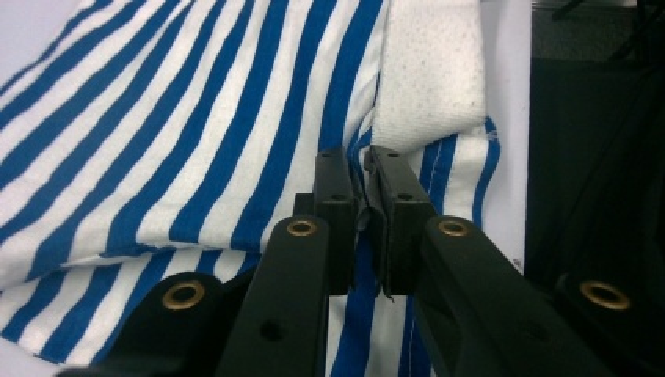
In the depth comparison of pixel (414, 165) and pixel (130, 85), the closer one is pixel (414, 165).
The direct distance between pixel (258, 212) and pixel (454, 307) works out to 7 centimetres.
Taking pixel (454, 307) as the reference, pixel (408, 74) is farther away by 5 centimetres.
Along the camera's viewing axis, pixel (30, 267) is 12 centimetres out.
The Euclidean distance from pixel (30, 267) to pixel (408, 74) measures 15 centimetres.
Pixel (258, 212) appears at a camera distance of 11 centimetres.
